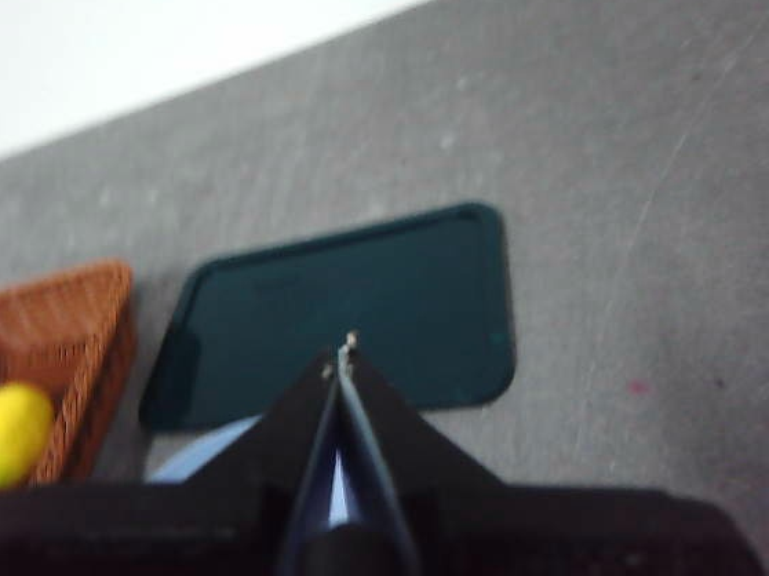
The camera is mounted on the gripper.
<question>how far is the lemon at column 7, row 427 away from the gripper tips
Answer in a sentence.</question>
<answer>The distance from the fingertips to the lemon at column 7, row 427 is 38.4 cm.</answer>
